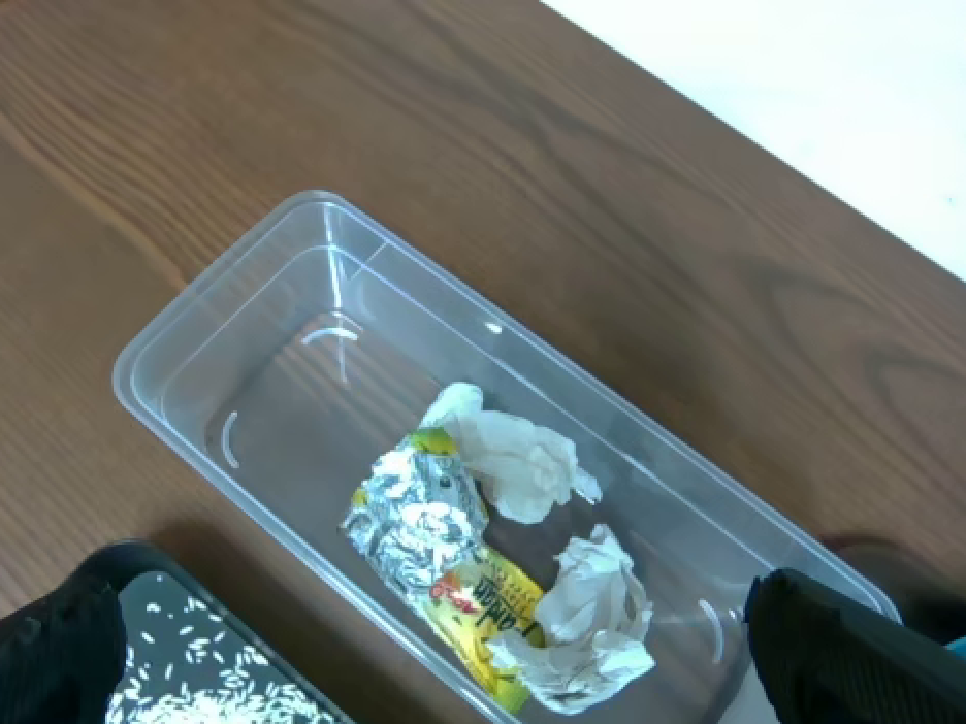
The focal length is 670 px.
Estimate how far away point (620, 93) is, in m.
0.487
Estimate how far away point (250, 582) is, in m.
0.336
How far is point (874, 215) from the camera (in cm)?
46.3
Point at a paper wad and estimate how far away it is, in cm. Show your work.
Pixel: (595, 611)
Opposite edges: (536, 697), (632, 577)
Apparent size = √((632 − 536)² + (697 − 577)²) = 154 px
True size ≈ 7.4 cm
Distance from the camera = focal length × true size / apparent size = 670 × 7.4 / 154 = 32.2 cm
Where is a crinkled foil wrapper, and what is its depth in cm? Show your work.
Pixel: (415, 522)
Opposite edges: (378, 461), (456, 565)
Apparent size = √((456 − 378)² + (565 − 461)²) = 130 px
True size ≈ 6.2 cm
Distance from the camera = focal length × true size / apparent size = 670 × 6.2 / 130 = 32.0 cm
